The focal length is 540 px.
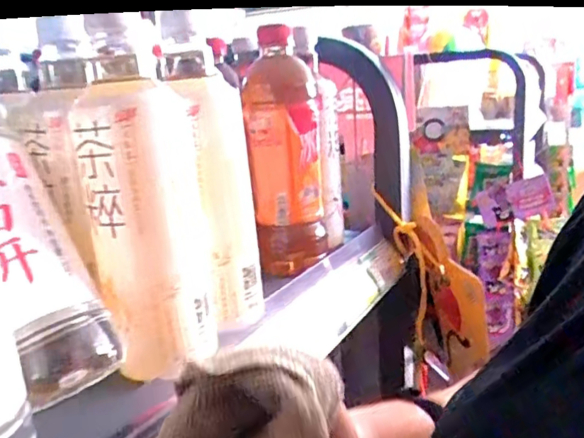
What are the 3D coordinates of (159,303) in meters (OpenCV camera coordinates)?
(-0.074, 0.047, 0.302)

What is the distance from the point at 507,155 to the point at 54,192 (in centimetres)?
150.4

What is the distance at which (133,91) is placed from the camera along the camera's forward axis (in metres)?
0.281

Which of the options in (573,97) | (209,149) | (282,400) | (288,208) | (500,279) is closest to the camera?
(282,400)

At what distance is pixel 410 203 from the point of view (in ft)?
1.879

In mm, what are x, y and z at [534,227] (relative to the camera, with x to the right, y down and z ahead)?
(685, 25, 1534)

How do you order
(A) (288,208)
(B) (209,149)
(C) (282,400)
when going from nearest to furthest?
(C) (282,400) < (B) (209,149) < (A) (288,208)

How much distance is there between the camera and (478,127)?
66.89 inches

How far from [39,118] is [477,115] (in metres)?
1.589

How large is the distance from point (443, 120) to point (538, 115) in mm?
710

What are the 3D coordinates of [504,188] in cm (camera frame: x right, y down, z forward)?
(62.4, -8.8, 158.7)

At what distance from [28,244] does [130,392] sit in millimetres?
98

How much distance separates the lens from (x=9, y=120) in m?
0.336

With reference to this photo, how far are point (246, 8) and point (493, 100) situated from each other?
1.431 metres

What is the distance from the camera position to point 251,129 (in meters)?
0.444

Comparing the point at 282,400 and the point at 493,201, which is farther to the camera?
the point at 493,201

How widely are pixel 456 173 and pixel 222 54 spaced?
47.10 inches

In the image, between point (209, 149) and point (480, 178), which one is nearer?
point (209, 149)

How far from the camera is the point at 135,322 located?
302 millimetres

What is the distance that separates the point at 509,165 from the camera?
63.30 inches

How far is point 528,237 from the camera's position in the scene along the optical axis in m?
1.532

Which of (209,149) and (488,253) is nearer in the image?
(209,149)

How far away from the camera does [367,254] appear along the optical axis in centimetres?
52.9
